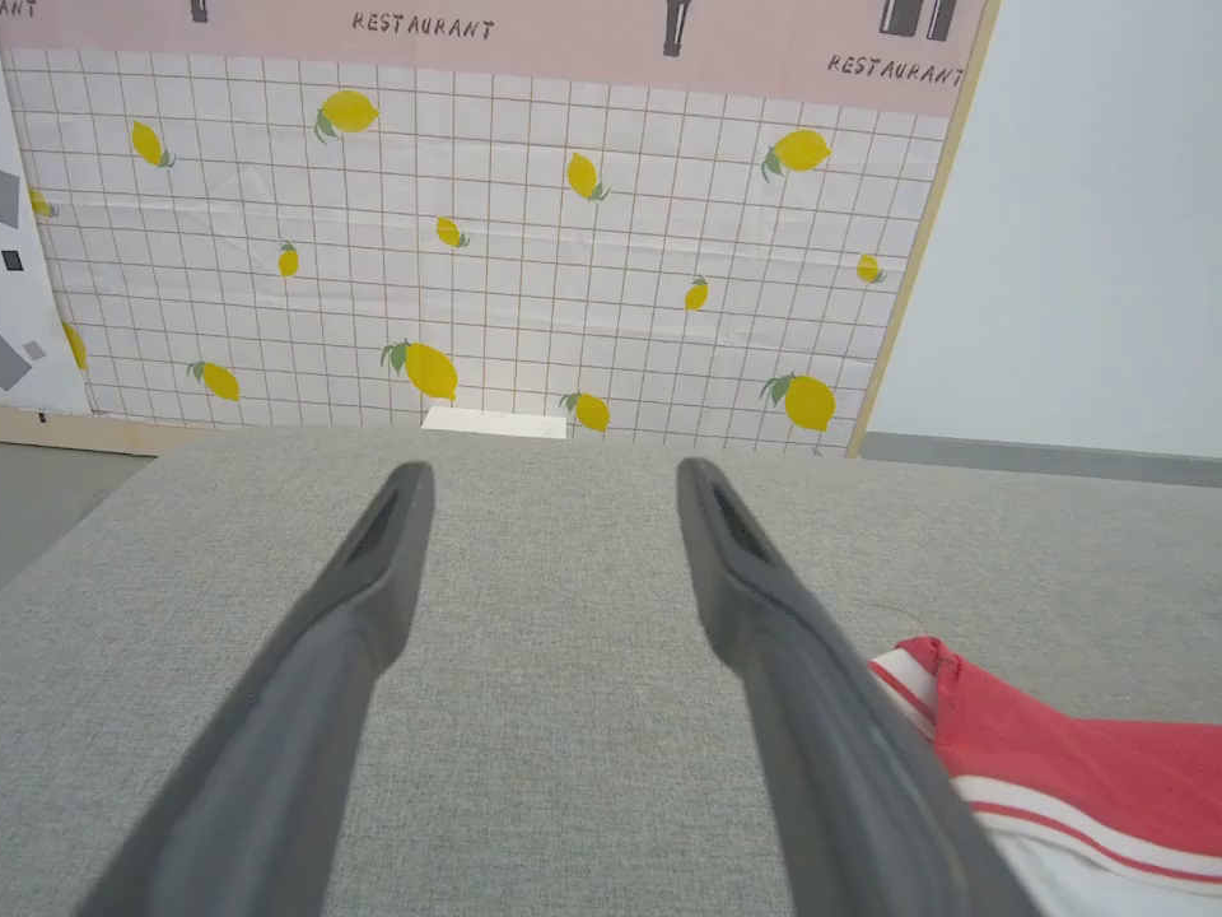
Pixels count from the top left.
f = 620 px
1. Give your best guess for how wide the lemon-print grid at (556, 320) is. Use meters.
0.462 m.
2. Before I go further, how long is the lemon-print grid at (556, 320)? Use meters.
1.246 m.
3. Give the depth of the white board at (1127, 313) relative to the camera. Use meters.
1.038 m.
